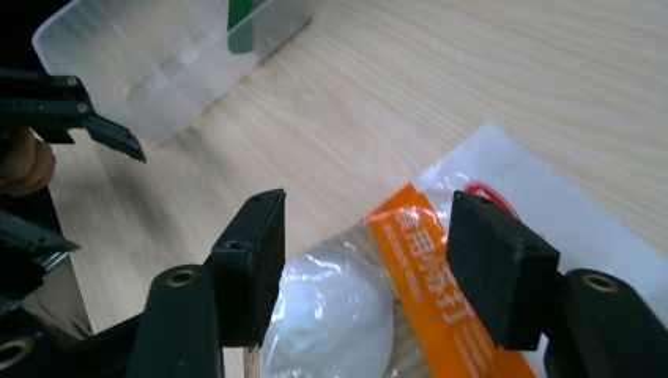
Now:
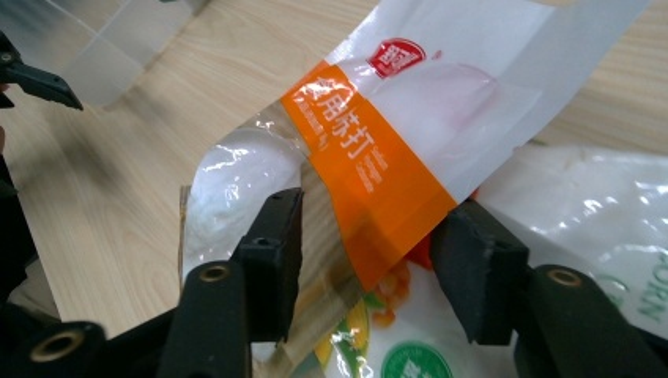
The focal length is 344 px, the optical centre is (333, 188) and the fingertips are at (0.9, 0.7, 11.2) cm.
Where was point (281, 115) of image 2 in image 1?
[368, 239]
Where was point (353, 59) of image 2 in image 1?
[439, 190]
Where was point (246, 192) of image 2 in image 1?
[329, 313]
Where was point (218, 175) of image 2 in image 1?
[302, 288]
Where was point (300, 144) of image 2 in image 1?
[384, 273]
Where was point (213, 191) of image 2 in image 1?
[296, 304]
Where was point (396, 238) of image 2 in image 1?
out of view
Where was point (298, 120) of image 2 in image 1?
[385, 248]
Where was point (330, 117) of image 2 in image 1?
[416, 252]
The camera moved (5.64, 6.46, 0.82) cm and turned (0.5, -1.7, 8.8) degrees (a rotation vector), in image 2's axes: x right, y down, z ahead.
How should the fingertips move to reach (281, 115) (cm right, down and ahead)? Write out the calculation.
In image 1: (368, 239)
Lens distortion: small
With the camera's turn undone = (368, 239) rotated by (-0.5, 1.7, -8.8) degrees = (386, 235)
Disparity in y = 235 - 115 = 120 px
Pixels from centre = 235 - 188 = 47 px
Depth = (focal length * move down - pixels from centre * move ahead) / disparity = (344 * 6.46 - 47 * 0.82) / 120 = (2222.24 - 38.54) / 120 = 2183.7 / 120 = 18.2 cm
Right of the camera = (x - centre x) * depth / focal length = (281 - 333) * 18.2 / 344 = -2.8 cm
Down from the camera = (y - centre y) * depth / focal length = (115 - 188) * 18.2 / 344 = -3.9 cm
From the fingertips = (right, down, depth) - fingertips = (-2.8, -3.9, 18.2) - (0.9, 0.7, 11.2) = (-3.7, -4.6, 7.0) cm
Would closing now pinch that exact spot? no
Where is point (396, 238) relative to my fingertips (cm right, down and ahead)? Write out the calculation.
In image 1: out of view, so can't triangulate
Depth ~ 10.4 cm
Right of the camera = (x - centre x) * depth / focal length = (396 - 333) * 10.4 / 344 = 1.9 cm
Down from the camera = (y - centre y) * depth / focal length = (238 - 188) * 10.4 / 344 = 1.5 cm
From the fingertips = (right, down, depth) - fingertips = (1.9, 1.5, 10.4) - (0.9, 0.7, 11.2) = (1.0, 0.8, -0.8) cm
Would closing now pinch that exact spot? yes
